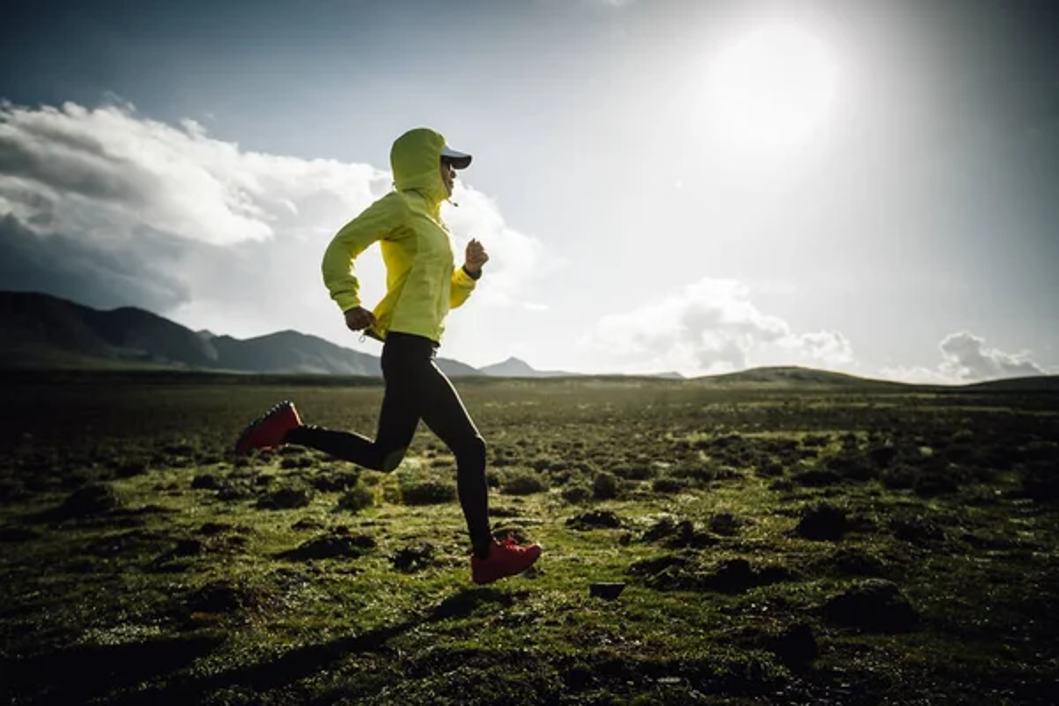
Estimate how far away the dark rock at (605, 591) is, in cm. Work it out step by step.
Edges: (589, 588), (625, 588)
Real span ≈ 29.5 cm
Apparent span = 625 − 589 = 36 px
Focal length ≈ 560 px
Distance from the camera = focal length × real span ÷ apparent span = 560 × 29.5 ÷ 36 = 458.9 cm
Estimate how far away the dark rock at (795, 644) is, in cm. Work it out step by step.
Edges: (765, 645), (818, 645)
Real span ≈ 32.8 cm
Apparent span = 818 − 765 = 53 px
Distance from the camera = focal length × real span ÷ apparent span = 560 × 32.8 ÷ 53 = 346.6 cm
